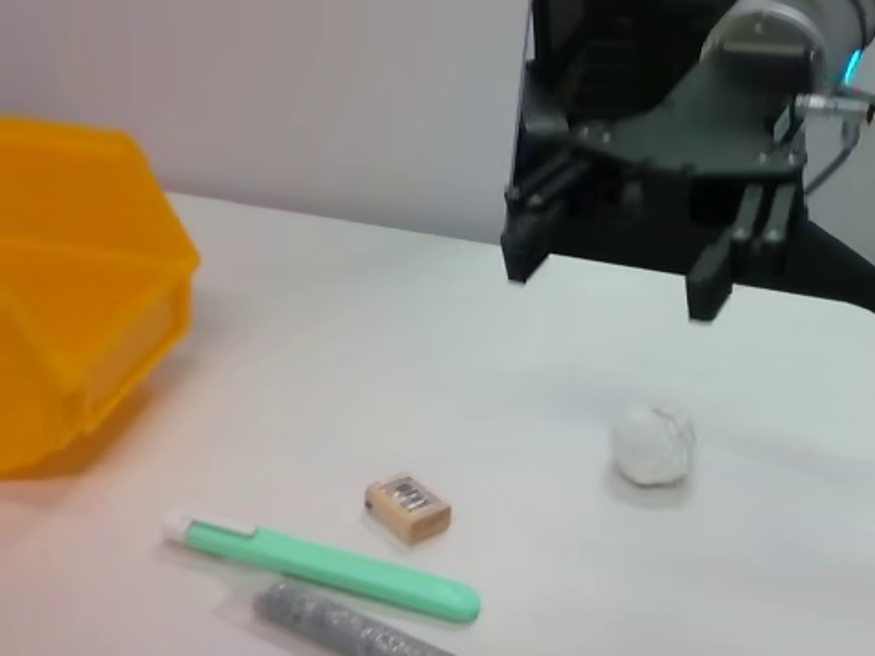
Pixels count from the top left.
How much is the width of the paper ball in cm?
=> 4.0
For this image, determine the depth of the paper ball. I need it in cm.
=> 51.5
